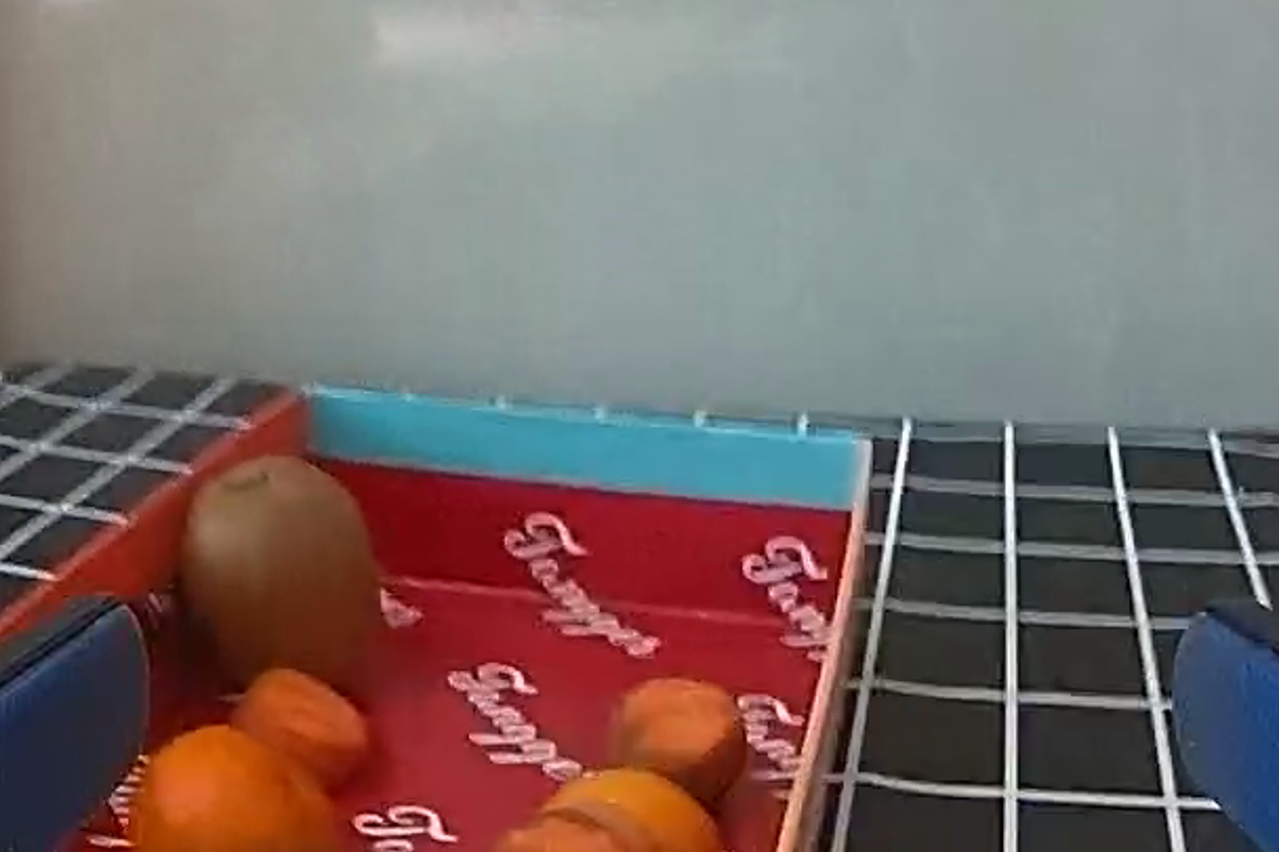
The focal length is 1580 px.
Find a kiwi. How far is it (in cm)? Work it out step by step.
Position in the image: (274, 577)
Edge pixels: (179, 575), (375, 575)
Apparent size = 375 - 179 = 196 px
Real size ≈ 4.8 cm
Depth = focal length × real size / apparent size = 1580 × 4.8 / 196 = 38.7 cm
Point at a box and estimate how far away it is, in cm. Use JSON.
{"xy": [566, 558], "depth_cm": 44.1}
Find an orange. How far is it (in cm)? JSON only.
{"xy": [228, 815], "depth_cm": 27.7}
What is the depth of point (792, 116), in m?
0.62
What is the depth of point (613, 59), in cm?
62.4
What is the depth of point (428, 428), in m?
0.44
